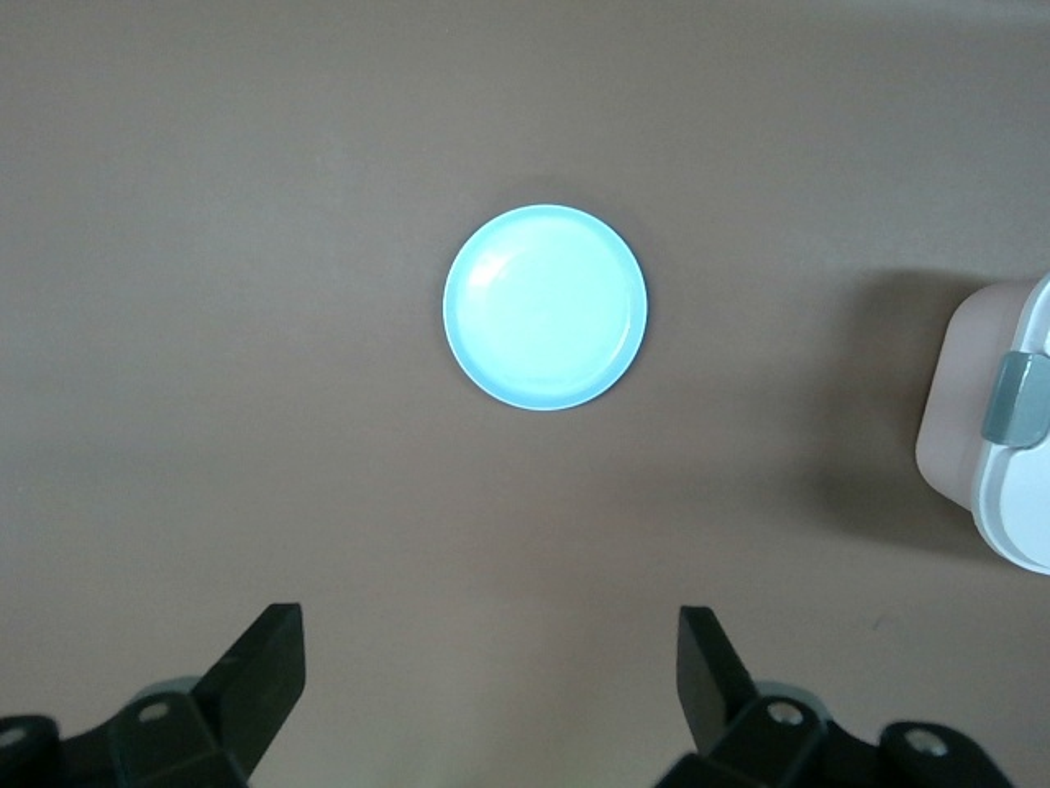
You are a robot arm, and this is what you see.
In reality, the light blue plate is 0.185 metres wide.
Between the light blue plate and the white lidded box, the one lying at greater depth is the light blue plate.
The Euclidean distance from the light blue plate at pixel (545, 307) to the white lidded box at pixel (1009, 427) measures 0.368 metres.
